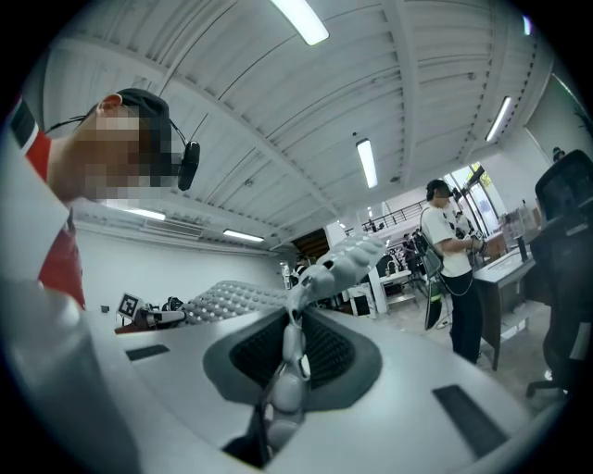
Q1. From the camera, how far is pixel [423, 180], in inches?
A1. 129.0 inches

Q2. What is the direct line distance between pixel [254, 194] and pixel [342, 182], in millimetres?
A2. 2608 millimetres

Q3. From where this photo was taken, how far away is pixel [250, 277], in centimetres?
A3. 465.5 centimetres

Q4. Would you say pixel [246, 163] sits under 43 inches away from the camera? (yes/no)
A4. no

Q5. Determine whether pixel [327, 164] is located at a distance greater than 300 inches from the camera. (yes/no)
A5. no

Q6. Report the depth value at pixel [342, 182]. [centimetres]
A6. 395.3 centimetres

